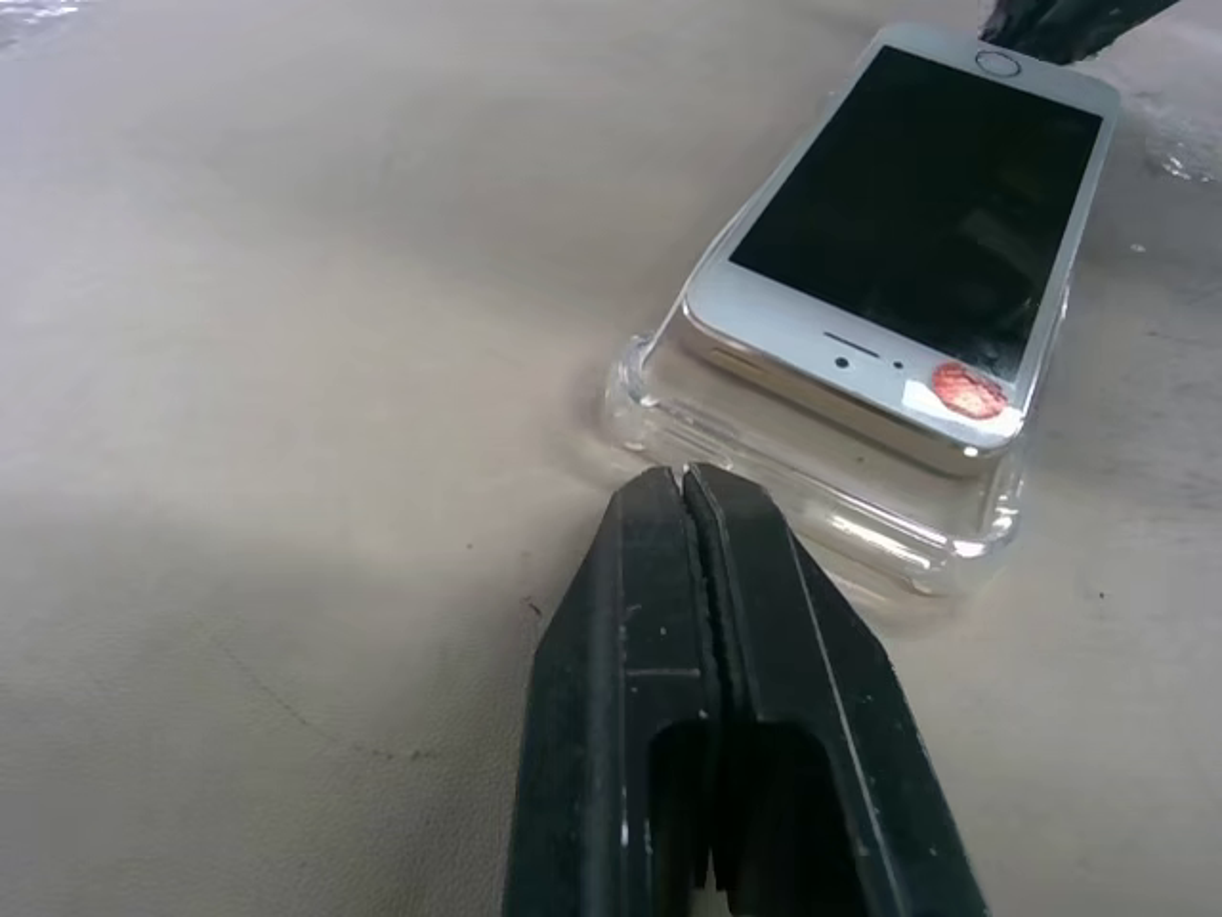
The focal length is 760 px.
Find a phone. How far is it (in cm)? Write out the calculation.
Location: (884, 287)
Edge pixels: (783, 162), (1063, 297)
Span in pixels = sqrt((1063 - 783)^2 + (297 - 162)^2) = 311 px
Real span ≈ 5.3 cm
Distance from the camera = focal length * real span / span in pixels = 760 * 5.3 / 311 = 13.0 cm
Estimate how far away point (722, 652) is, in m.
0.06
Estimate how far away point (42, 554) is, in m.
0.09
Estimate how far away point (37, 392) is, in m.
0.11
